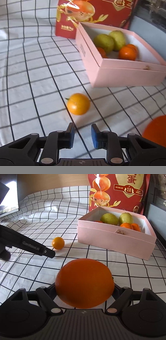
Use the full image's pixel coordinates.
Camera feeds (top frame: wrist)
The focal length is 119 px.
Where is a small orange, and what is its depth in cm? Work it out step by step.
Location: (78, 104)
Edges: (69, 97), (87, 111)
Size in the image = sqrt((87 - 69)^2 + (111 - 97)^2) = 23 px
Real size: about 3.4 cm
Depth = focal length * real size / size in the image = 119 * 3.4 / 23 = 17.6 cm
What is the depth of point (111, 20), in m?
0.299
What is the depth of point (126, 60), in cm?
18.6
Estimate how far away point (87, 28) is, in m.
0.300
